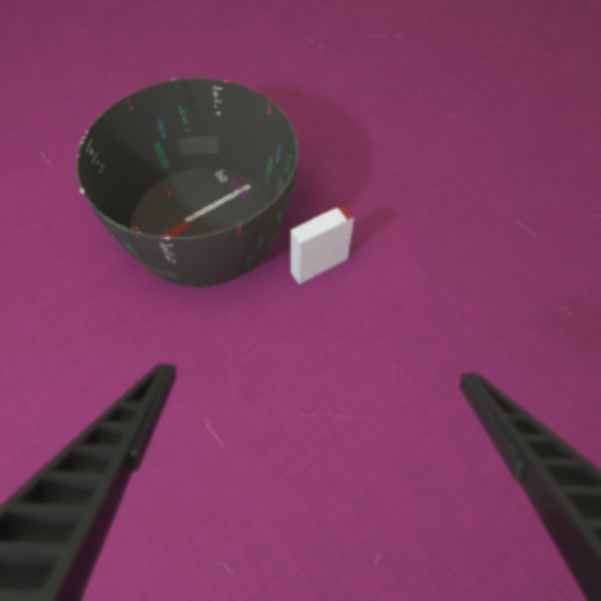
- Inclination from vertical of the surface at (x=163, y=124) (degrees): 10
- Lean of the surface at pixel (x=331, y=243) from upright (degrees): 0
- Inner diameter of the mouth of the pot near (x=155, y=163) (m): 0.142
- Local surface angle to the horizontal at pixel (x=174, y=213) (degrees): 0
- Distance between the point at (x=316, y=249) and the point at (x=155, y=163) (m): 0.156
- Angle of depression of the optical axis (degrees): 61
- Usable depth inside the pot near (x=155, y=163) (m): 0.078
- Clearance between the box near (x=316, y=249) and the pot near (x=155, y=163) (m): 0.011
